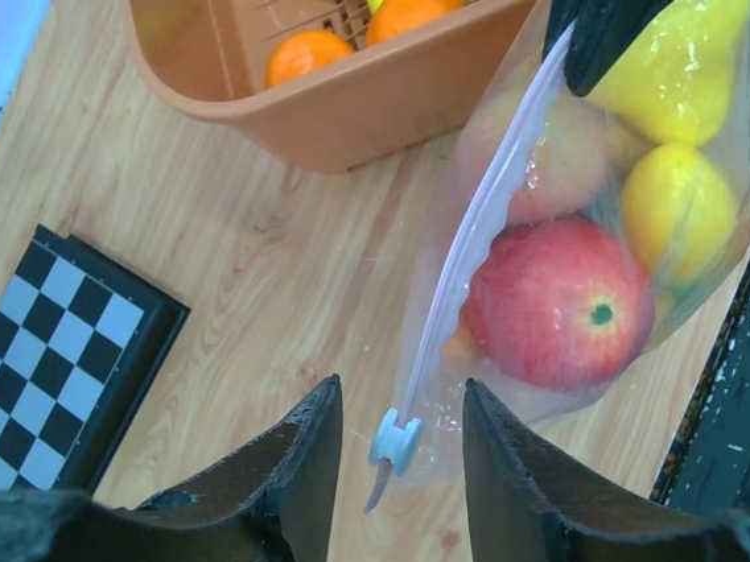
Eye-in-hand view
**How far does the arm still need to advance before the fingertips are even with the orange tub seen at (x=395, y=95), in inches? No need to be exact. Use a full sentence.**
The remaining forward travel before the fingers are even with the orange tub seen at (x=395, y=95) is 10 in.

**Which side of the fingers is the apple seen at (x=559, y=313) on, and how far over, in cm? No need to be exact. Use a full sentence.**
With respect to the gripper tips, the lateral displacement of the apple seen at (x=559, y=313) is 6 cm to the right.

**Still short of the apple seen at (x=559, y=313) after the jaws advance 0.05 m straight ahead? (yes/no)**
yes

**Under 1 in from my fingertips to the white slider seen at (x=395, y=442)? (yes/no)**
yes

